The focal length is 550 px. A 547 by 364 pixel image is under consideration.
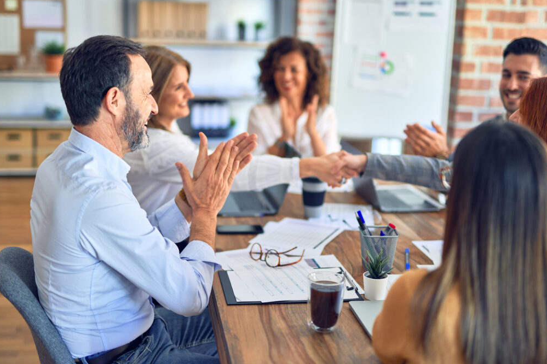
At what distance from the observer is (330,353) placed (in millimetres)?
1107

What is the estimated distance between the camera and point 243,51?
222 inches

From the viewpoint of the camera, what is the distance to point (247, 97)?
5.37m

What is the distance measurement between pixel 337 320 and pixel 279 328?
0.13m

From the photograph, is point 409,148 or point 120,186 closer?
point 120,186

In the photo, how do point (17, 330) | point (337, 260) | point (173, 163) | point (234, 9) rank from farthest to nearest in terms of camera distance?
1. point (234, 9)
2. point (17, 330)
3. point (173, 163)
4. point (337, 260)

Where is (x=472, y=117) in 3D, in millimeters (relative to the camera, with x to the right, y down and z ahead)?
(1057, -345, 2924)

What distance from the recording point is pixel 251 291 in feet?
4.55

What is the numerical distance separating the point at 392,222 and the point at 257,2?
159 inches

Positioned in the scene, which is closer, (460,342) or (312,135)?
(460,342)

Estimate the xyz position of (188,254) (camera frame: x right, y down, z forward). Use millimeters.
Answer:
(-211, 182, 1368)

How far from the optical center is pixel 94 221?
1.20 meters

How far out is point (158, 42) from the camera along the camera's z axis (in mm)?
5270

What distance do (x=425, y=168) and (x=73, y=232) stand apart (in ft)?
4.46

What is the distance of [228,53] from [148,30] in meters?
0.85

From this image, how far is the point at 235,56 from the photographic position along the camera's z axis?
5636 mm

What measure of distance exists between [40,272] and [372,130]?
333 cm

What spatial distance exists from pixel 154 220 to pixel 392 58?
2867mm

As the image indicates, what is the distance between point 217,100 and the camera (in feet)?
18.0

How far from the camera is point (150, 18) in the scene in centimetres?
518

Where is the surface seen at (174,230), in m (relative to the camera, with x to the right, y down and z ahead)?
(-0.31, 0.15, 1.70)

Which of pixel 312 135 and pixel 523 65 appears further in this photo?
pixel 312 135

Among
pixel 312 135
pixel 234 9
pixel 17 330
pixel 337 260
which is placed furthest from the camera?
pixel 234 9
